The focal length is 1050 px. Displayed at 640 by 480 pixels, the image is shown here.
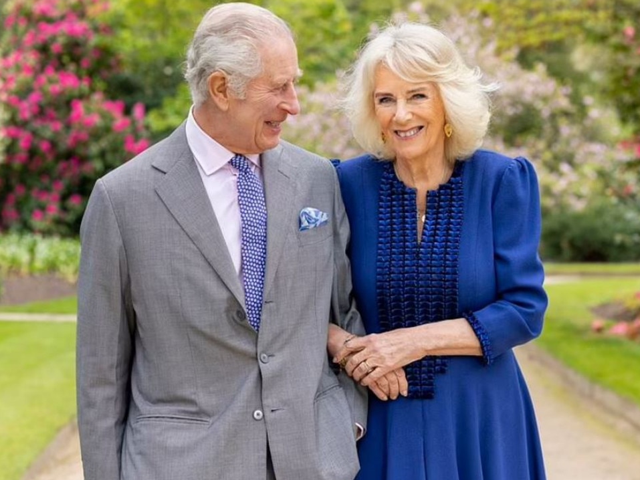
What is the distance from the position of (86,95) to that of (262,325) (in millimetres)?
15669

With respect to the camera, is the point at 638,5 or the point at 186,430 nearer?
the point at 186,430

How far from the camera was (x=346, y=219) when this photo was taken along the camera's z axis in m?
3.11

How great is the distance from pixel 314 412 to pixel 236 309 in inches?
14.6

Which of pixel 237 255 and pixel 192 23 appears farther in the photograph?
pixel 192 23

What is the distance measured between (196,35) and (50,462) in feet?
13.3

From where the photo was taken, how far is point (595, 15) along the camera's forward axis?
36.9ft

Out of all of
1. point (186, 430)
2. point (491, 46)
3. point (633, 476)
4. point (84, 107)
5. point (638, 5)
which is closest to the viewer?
point (186, 430)

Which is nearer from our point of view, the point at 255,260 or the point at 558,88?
the point at 255,260

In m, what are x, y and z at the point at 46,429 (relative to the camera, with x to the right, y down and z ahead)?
(-1.71, 1.19, 6.55)

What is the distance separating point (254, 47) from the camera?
2.72 metres

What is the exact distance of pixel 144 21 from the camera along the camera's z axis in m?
17.0

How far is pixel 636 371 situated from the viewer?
8234mm

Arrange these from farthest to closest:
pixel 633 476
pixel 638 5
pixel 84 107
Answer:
pixel 84 107, pixel 638 5, pixel 633 476

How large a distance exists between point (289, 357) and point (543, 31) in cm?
953

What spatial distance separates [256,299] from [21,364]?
6174mm

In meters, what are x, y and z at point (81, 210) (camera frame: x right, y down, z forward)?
(-3.89, -0.48, 17.14)

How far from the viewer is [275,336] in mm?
2793

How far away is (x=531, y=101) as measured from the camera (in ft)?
54.6

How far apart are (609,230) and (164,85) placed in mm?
9458

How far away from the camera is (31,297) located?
1332 centimetres

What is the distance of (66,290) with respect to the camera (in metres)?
14.0

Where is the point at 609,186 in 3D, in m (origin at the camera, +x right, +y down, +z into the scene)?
(2.87, -0.53, 10.38)
